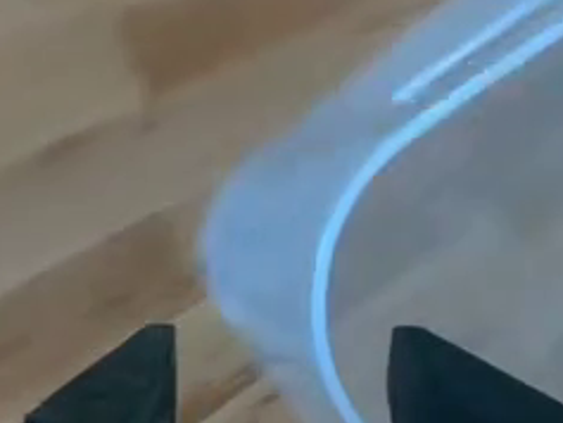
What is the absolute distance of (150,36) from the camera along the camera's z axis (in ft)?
1.106

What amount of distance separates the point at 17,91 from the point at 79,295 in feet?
0.279

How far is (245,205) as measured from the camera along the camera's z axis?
351 mm

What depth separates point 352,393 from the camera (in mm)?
375

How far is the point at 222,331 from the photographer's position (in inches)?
13.32

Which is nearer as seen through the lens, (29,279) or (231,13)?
(29,279)

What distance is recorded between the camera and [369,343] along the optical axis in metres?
0.384

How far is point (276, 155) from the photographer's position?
1.201ft

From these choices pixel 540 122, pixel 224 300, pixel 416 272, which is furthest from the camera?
pixel 540 122

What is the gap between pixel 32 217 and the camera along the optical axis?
0.297m

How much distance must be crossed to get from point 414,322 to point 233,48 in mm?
167

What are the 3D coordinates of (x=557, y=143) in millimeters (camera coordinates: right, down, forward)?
(170, -42, 490)

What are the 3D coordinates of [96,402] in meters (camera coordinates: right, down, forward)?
(-0.019, 0.020, 0.077)

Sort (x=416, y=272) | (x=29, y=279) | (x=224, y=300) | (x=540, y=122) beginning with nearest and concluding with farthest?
(x=29, y=279)
(x=224, y=300)
(x=416, y=272)
(x=540, y=122)

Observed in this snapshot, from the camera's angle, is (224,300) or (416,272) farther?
(416,272)

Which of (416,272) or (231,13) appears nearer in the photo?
(231,13)

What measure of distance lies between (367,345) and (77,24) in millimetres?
203

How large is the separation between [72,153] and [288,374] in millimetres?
140

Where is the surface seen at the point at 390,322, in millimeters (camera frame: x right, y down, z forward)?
(55, 56, 394)

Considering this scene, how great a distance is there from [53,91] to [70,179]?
0.037 m

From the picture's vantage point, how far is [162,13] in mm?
342

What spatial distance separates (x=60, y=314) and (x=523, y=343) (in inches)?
10.76

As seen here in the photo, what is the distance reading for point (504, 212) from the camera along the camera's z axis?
1.487 ft
